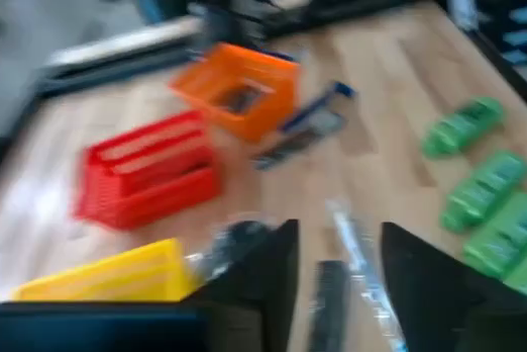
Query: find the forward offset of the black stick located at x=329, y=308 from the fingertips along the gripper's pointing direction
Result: 14.6 cm
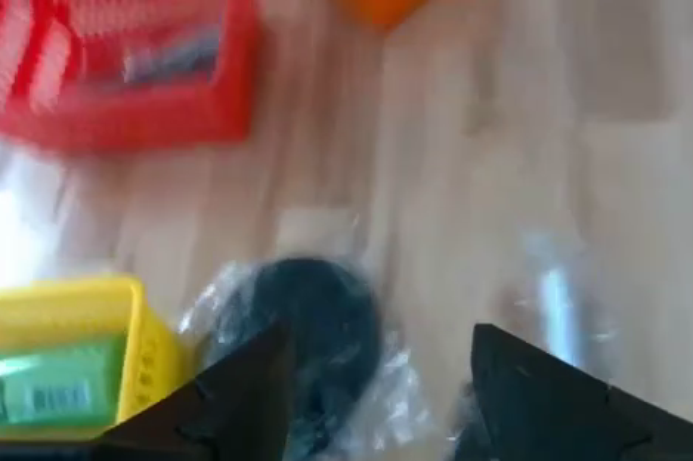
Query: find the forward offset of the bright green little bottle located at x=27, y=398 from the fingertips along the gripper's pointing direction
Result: 6.2 cm
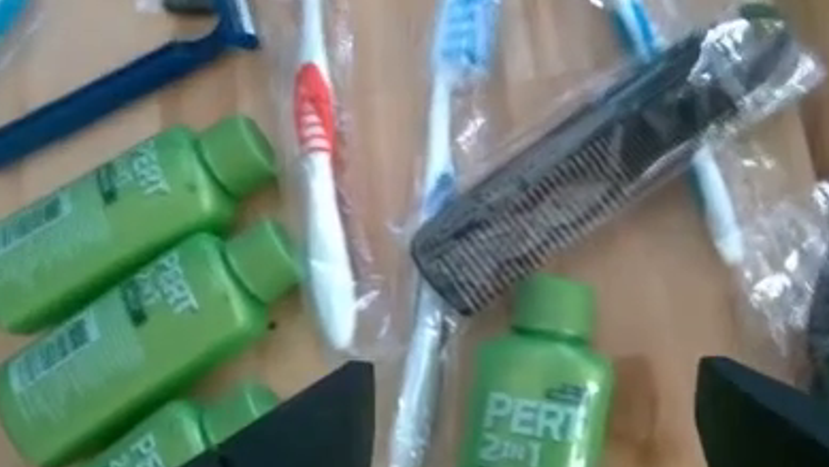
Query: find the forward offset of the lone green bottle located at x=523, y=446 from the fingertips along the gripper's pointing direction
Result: 4.7 cm
